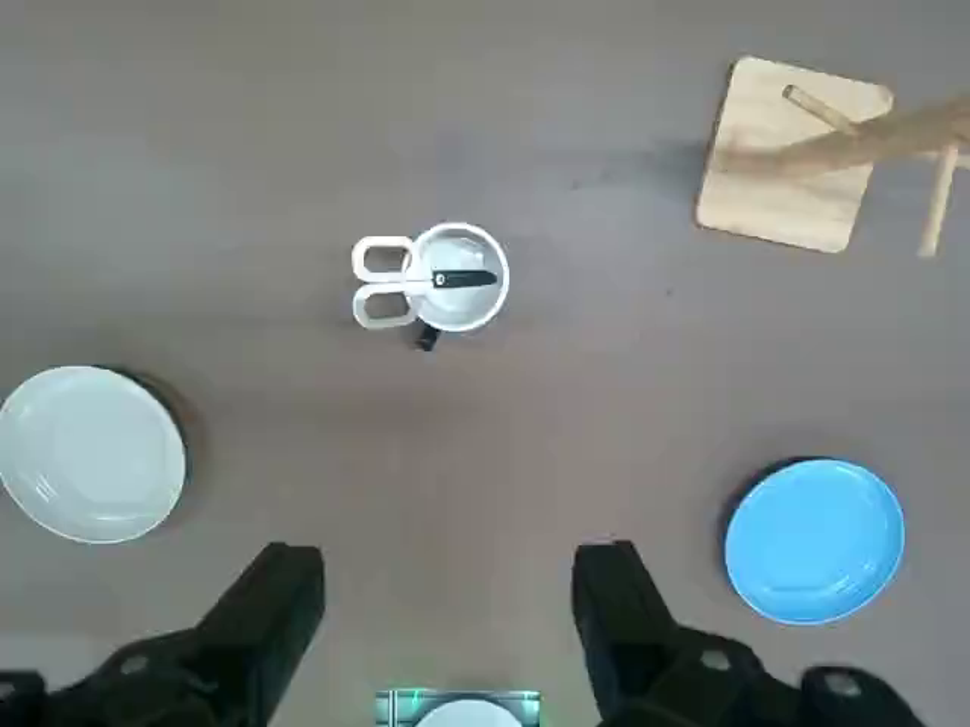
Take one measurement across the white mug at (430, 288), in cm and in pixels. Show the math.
Actual size ≈ 8.6 cm
Endpoints: (430, 229), (430, 326)
Size in the image = 326 − 229 = 97 px
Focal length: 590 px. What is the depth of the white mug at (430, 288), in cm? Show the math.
Depth = focal length × actual size ÷ size in the image = 590 × 8.6 ÷ 97 = 52.3 cm
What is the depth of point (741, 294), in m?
0.61
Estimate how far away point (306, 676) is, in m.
0.70
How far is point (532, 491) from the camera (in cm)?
65.3
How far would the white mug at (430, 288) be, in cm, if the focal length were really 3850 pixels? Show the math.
Depth = focal length × actual size ÷ size in the image = 3850 × 8.6 ÷ 97 = 341.3 cm
